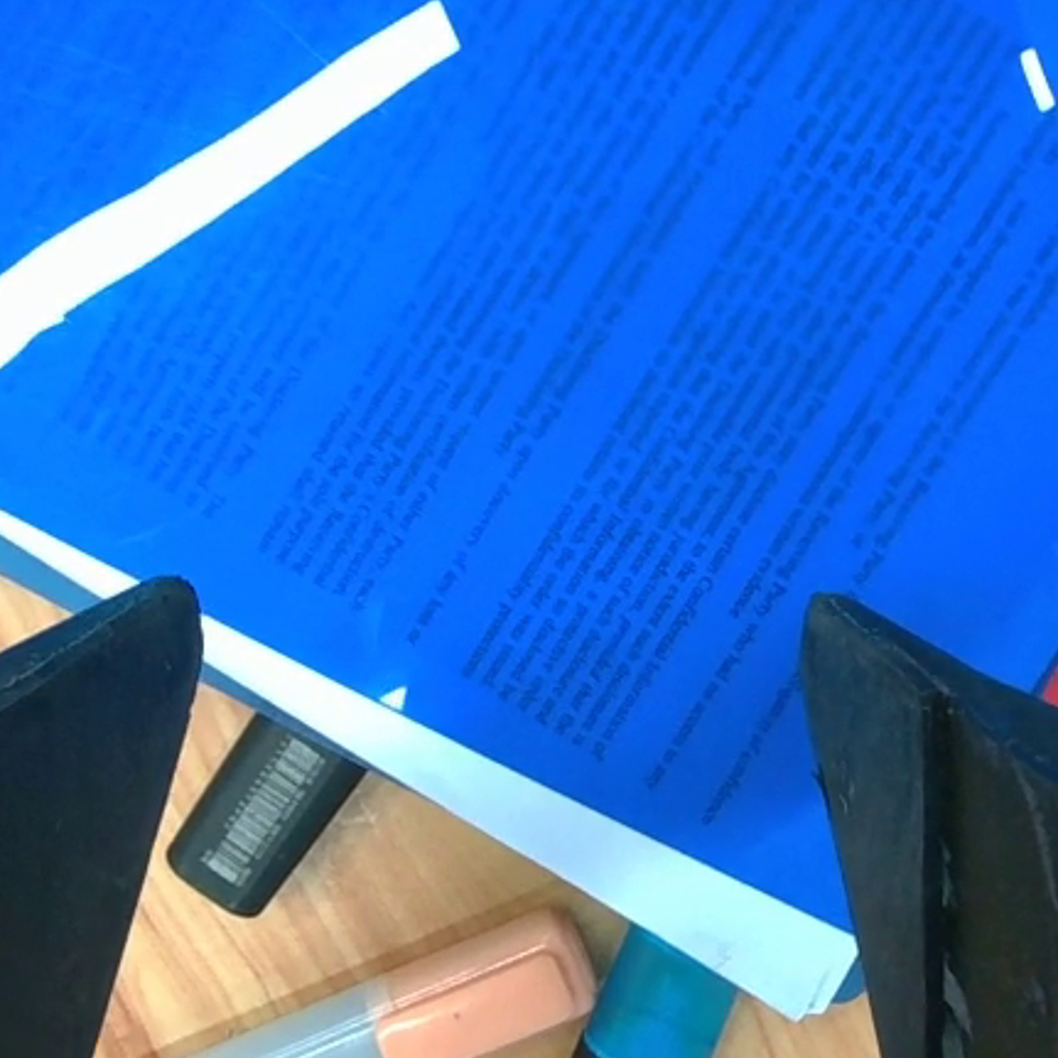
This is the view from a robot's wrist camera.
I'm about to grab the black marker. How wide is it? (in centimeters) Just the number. 2.5
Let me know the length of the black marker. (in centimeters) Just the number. 4.0
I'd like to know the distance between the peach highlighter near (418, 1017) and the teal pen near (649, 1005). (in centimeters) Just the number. 4.8
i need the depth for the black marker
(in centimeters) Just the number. 21.6
